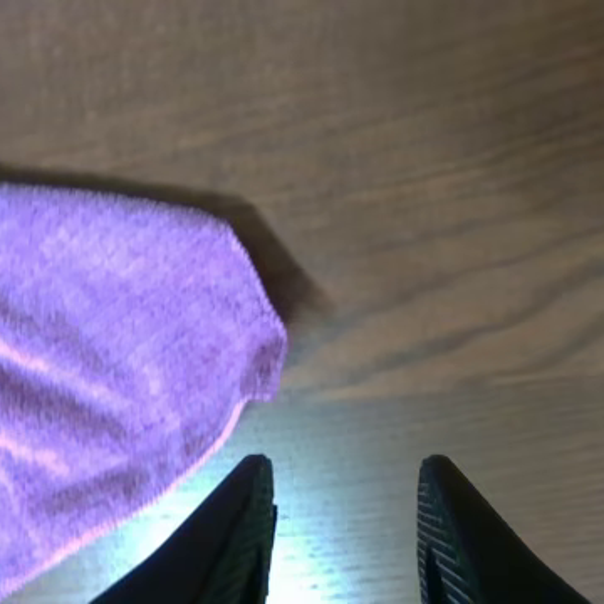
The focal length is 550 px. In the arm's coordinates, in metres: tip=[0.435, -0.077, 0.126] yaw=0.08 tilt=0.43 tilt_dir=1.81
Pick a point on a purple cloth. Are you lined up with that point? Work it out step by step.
Purple cloth: at (51, 341)
Going straight down, the gripper lands at: (367, 381)
Error right in the picture ~ -0.129 m
Error up in the picture ~ 0.017 m
Picture right, in the arm's axes = (cos(yaw), sin(yaw)) = (cos(0.08), sin(0.08)) = (0.997, 0.080)
Picture up, in the arm's axes = (-sin(yaw), cos(yaw)) = (-0.080, 0.997)
Move = error right * picture right + error up * picture up = -0.129 * (0.997, 0.080) + 0.017 * (-0.080, 0.997) = (-0.130, 0.007) m
Goal = tip + move = (0.435, -0.077) + (-0.130, 0.007) = (0.305, -0.070) m
Distance to move = sqrt((-0.130)**2 + 0.007**2) = 0.130 m
Lined up (within 0.02 m)? 0.130 >= 0.02, so no
